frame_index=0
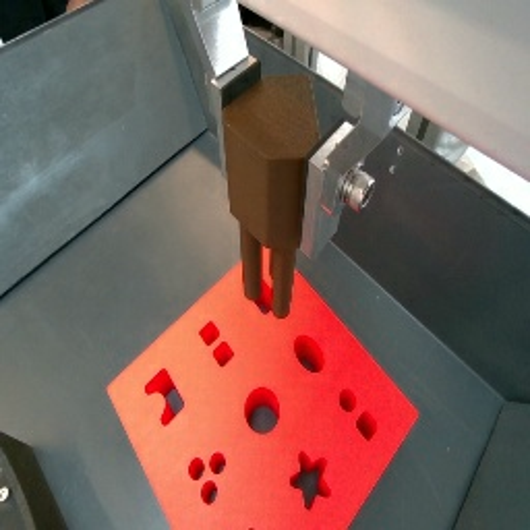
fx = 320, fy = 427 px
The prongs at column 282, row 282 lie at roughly 167 millimetres from the camera.
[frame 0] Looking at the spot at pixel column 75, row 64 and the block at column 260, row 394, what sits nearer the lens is the block at column 260, row 394.
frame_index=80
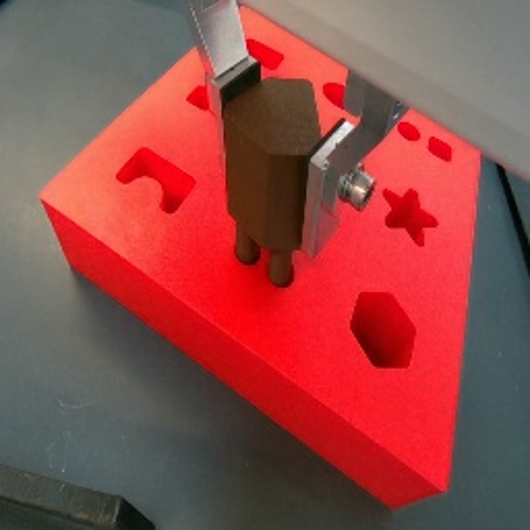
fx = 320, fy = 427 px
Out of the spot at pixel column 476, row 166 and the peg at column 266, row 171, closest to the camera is the peg at column 266, row 171.
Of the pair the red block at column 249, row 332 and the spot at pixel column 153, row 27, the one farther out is the spot at pixel column 153, row 27.
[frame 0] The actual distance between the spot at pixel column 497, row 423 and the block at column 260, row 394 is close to 269 millimetres.
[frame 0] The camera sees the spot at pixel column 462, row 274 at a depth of 350 millimetres.
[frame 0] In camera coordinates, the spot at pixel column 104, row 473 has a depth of 345 millimetres.
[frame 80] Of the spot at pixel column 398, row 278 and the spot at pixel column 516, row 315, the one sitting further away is the spot at pixel column 516, row 315.
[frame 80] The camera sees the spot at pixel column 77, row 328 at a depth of 194 millimetres.
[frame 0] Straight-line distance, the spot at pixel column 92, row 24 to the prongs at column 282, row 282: 483 millimetres.
